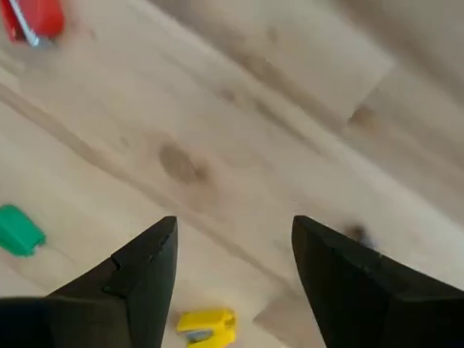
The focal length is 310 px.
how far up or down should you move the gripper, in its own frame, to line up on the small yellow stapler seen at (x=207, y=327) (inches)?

4.4in down

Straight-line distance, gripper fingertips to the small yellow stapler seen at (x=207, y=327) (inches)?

5.1in

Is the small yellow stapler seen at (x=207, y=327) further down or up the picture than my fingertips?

down

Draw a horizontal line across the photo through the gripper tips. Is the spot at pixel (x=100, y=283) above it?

no

